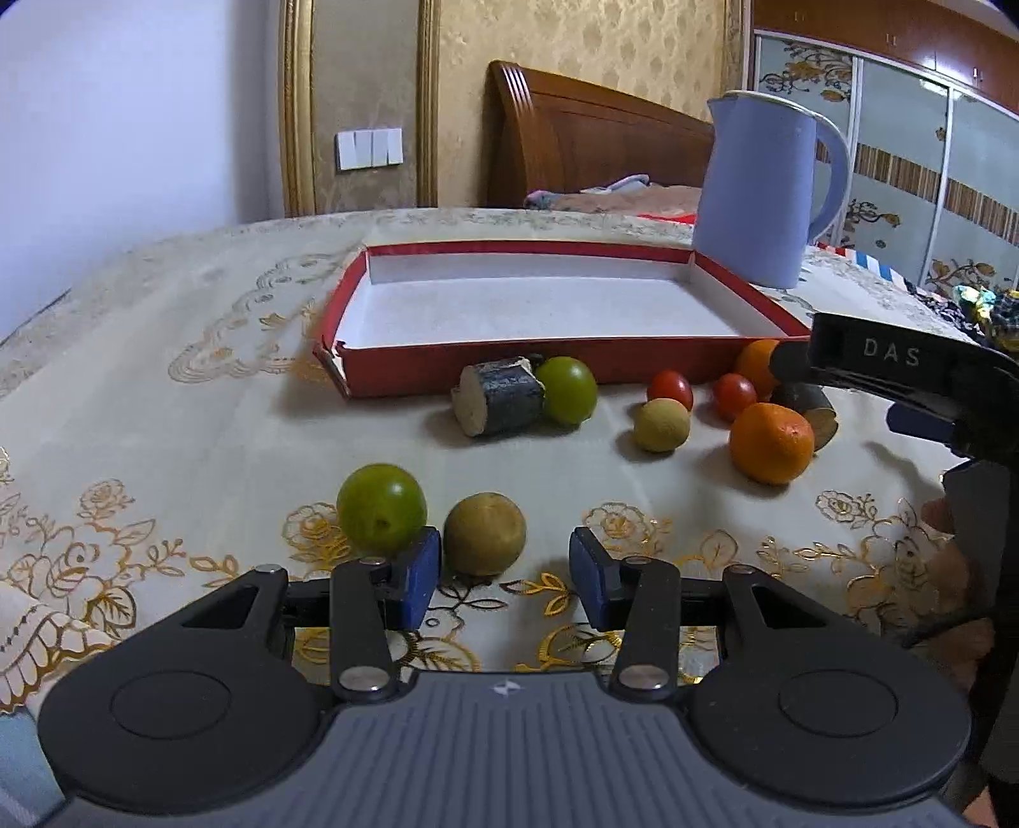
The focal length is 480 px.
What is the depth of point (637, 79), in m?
1.57
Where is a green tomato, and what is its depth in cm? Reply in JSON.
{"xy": [380, 504], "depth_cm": 14.1}
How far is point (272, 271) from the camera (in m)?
0.44
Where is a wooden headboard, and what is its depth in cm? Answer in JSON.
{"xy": [564, 136], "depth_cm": 129.0}
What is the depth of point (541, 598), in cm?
15.7
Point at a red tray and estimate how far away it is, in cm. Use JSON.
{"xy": [412, 314], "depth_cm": 34.5}
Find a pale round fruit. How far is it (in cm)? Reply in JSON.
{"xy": [663, 421], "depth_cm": 22.0}
